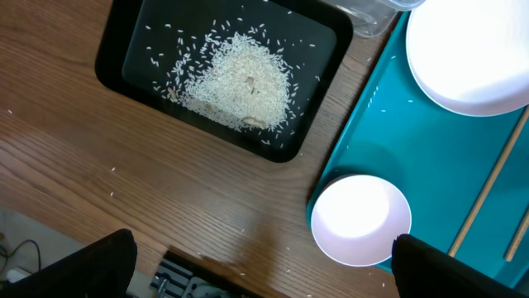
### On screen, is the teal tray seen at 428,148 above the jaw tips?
yes

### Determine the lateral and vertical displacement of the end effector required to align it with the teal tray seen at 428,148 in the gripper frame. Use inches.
8.3 in to the right, then 3.1 in down

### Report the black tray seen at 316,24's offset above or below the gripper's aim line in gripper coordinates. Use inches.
2.6 in up

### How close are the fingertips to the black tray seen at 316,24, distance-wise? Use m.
0.305 m

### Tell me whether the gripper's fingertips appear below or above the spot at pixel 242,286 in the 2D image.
above

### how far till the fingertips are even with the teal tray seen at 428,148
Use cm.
24.2 cm

